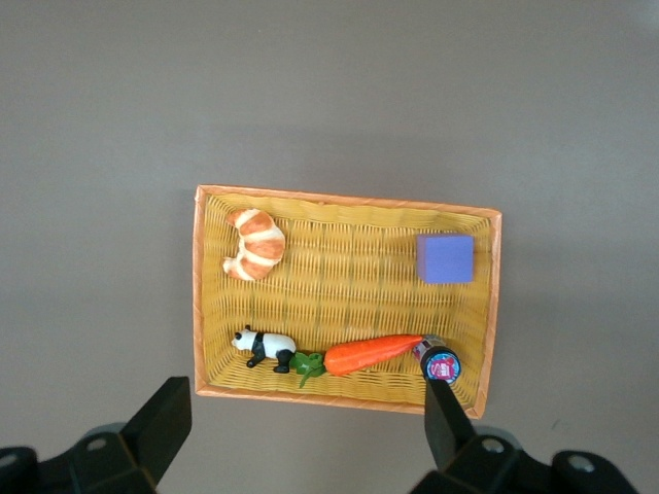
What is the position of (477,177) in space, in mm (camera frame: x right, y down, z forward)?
(207, -106, 570)

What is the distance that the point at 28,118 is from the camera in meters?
0.570

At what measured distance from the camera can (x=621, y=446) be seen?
0.608 meters

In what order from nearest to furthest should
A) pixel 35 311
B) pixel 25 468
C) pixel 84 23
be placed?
pixel 25 468 → pixel 84 23 → pixel 35 311

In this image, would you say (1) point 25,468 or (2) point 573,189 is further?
(2) point 573,189

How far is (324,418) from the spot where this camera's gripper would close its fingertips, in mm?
486

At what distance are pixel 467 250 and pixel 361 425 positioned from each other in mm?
314

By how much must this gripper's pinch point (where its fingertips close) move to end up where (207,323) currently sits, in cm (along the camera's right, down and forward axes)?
(-16.2, 3.7, 38.5)

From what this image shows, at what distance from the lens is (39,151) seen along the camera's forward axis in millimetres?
575

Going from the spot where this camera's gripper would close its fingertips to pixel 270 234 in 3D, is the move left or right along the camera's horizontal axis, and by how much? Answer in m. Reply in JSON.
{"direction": "left", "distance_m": 0.073}

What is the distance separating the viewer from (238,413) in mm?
612

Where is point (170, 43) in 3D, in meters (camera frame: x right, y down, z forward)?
(-0.229, -0.293, 0.557)

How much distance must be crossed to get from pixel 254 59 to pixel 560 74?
42.9 centimetres

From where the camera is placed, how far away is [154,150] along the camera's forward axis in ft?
1.881

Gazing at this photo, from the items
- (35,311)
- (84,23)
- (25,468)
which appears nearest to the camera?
(25,468)

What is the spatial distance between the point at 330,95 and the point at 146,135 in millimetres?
270

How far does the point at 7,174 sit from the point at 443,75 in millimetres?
645

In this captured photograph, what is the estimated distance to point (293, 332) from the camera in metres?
0.592

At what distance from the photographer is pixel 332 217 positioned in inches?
21.91

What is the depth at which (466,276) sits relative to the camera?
1.686 feet

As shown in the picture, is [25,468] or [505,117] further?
[505,117]

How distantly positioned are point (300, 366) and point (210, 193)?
277 mm

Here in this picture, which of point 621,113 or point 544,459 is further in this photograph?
point 544,459

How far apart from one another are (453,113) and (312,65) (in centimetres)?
21.0

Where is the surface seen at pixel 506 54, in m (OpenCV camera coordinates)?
(0.242, -0.275, 0.552)

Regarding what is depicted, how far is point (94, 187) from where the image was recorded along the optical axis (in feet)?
1.903

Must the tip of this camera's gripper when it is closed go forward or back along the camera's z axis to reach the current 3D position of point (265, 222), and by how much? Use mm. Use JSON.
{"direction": "forward", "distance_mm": 372}
